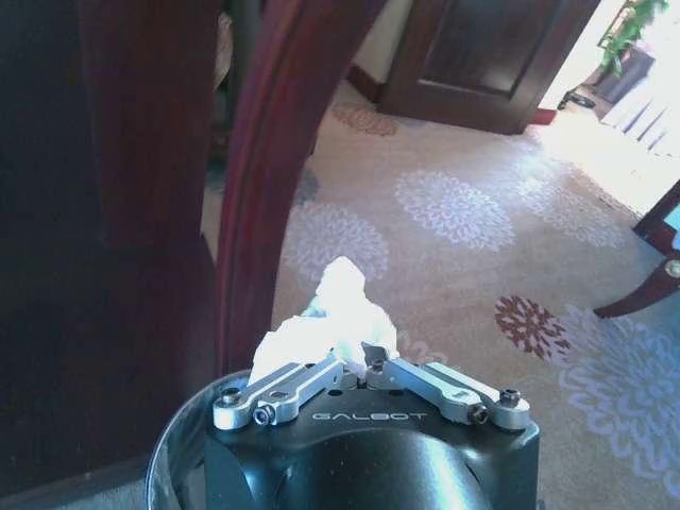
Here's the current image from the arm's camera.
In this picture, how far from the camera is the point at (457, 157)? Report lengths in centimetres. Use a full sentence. The point at (457, 157) sits 176.5 cm from the camera.
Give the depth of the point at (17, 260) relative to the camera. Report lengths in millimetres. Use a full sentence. The camera sees the point at (17, 260) at a depth of 698 mm.
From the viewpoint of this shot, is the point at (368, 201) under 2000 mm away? Yes.
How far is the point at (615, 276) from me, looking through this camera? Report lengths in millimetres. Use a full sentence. In camera coordinates, the point at (615, 276) has a depth of 1413 mm.
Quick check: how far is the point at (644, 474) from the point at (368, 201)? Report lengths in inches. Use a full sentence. Between the point at (644, 474) and the point at (368, 201), the distance is 37.3 in.
